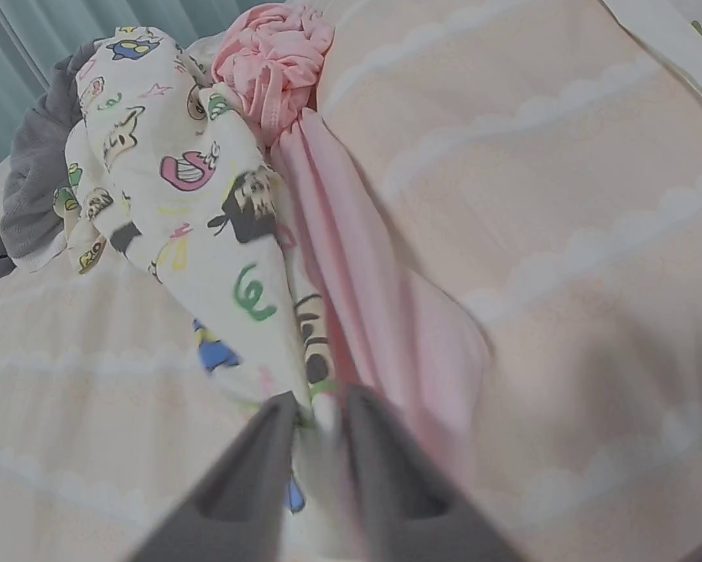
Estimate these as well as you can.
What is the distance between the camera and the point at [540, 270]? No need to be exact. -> roughly 0.13 meters
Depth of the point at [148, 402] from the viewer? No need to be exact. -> roughly 0.15 meters
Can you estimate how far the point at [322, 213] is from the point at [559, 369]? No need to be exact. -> roughly 0.12 meters
